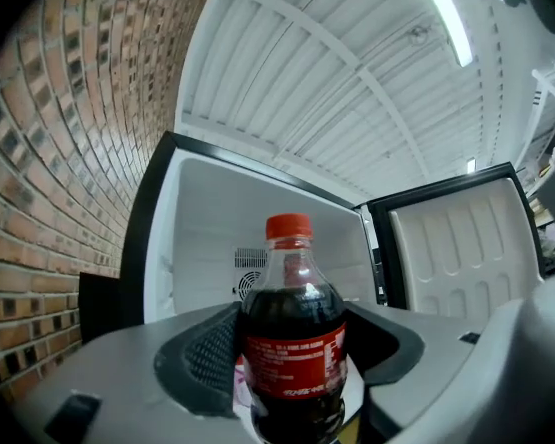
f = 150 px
1. Can you estimate how far the point at (197, 296) is from the point at (412, 198), in centimeters? Round it.
50 cm
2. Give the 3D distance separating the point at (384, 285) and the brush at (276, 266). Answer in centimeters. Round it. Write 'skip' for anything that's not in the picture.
skip
3. So how far is the point at (378, 172) from the point at (262, 196), in centimeters? Round it.
322 cm
4. How far does the cola bottle lie from the point of view of this shot, in centimeters? Round it. Write 'skip' for anything that's not in the picture.
7 cm
